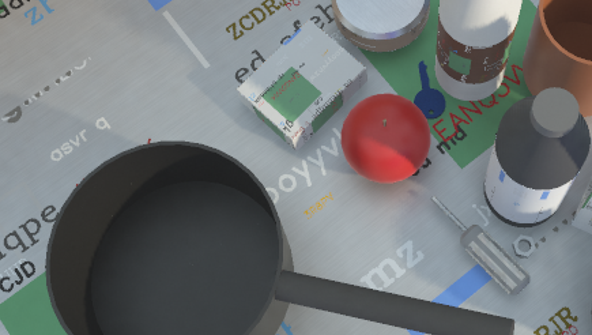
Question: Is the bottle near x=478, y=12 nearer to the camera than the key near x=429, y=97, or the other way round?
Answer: bottle

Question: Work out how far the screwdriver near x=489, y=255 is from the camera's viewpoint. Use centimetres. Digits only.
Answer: 77.7

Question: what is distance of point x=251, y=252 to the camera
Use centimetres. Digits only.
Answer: 81.6

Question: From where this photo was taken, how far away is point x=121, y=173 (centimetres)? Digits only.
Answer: 77.9

